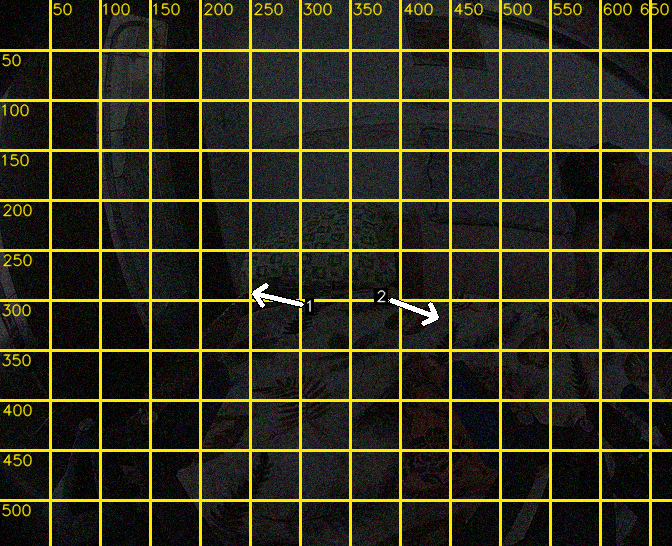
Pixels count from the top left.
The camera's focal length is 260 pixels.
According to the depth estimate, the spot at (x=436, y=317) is 0.677 metres from the camera.
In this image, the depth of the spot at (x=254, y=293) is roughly 0.743 metres.
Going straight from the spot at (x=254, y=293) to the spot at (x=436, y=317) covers 0.530 metres.
